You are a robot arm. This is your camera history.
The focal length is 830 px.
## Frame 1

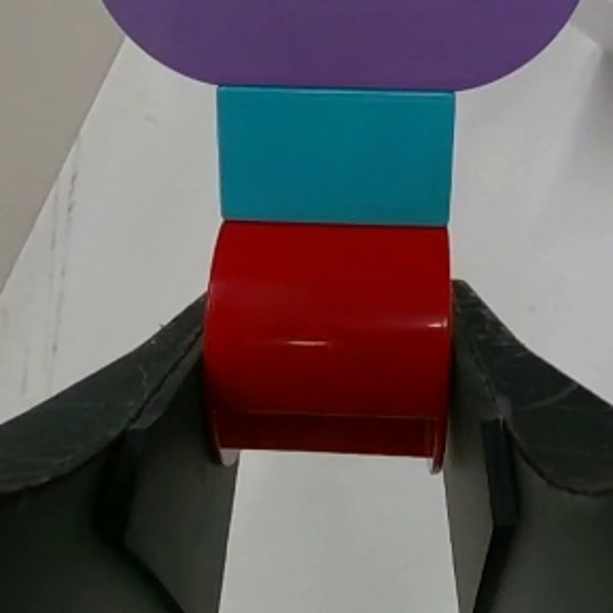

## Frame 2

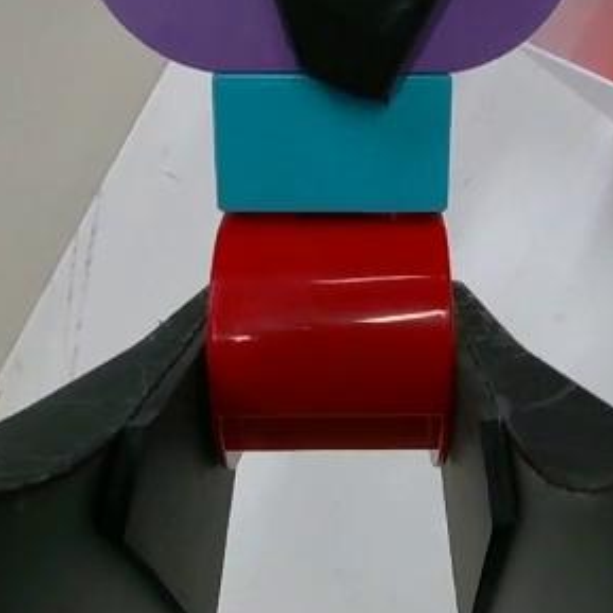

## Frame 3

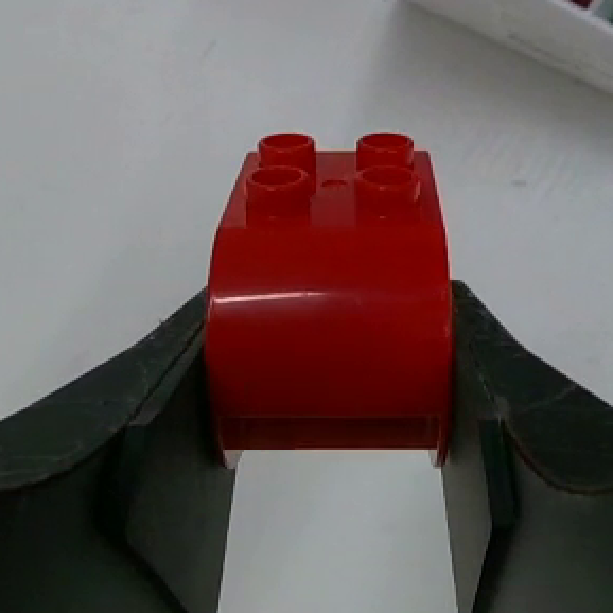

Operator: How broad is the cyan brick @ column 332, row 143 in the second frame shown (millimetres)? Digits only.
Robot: 17
